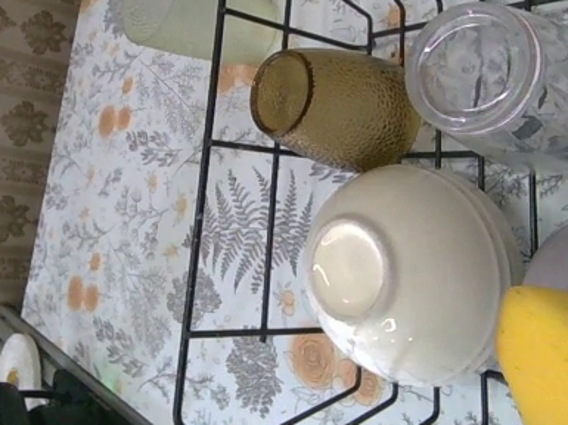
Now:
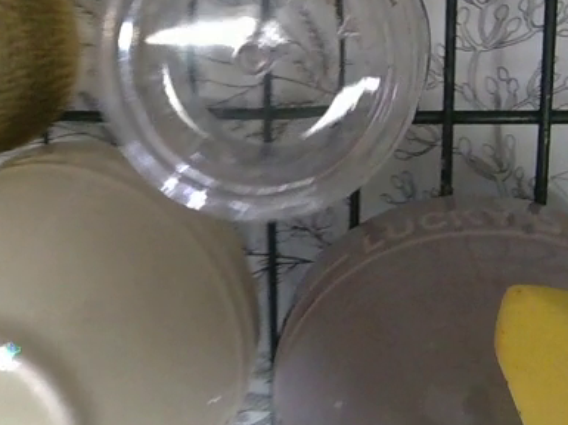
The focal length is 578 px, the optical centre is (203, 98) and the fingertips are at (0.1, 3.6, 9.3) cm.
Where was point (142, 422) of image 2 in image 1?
[424, 273]
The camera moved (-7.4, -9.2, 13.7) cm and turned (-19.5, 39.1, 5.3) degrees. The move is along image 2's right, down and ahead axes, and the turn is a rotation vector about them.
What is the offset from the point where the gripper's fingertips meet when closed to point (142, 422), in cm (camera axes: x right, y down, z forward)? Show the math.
Same point in image 1: (424, 273)
Lens distortion: small
With the camera's turn undone = (424, 273) rotated by (19.5, -39.1, -5.3) degrees = (15, 61)
Shift in y = 61 − 422 = -361 px
Pixels from centre = 61 − 98 = -37 px
Depth = (focal length × move down − pixels from centre × move ahead) ÷ shift = (578 × (-9.2) − (-37) × 13.7) ÷ (-361) = (-5317.6 − (-506.9)) ÷ (-361) = -4810.7 ÷ (-361) = 13.3 cm
Right of the camera = (x − centre x) × depth ÷ focal length = (142 − 203) × 13.3 ÷ 578 = -1.4 cm
Down from the camera = (y − centre y) × depth ÷ focal length = (422 − 98) × 13.3 ÷ 578 = 7.5 cm
Offset = (right, down, depth) − fingertips = (-1.4, 7.5, 13.3) − (0.1, 3.6, 9.3) = (-1.5, 3.9, 4.0) cm
Between the fingers? no
